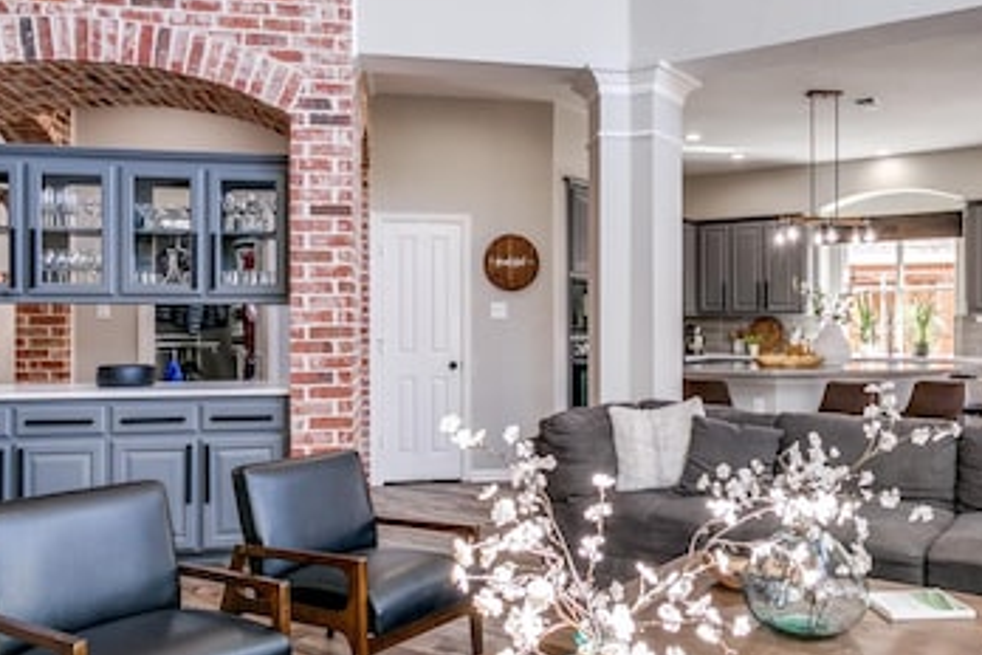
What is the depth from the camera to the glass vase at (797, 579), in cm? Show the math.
Opposite edges: (741, 587), (867, 587)
True size across the view ≈ 33.1 cm
Apparent size = 867 - 741 = 126 px
Focal length ≈ 880 px
Distance = focal length · true size / apparent size = 880 · 33.1 / 126 = 231.2 cm
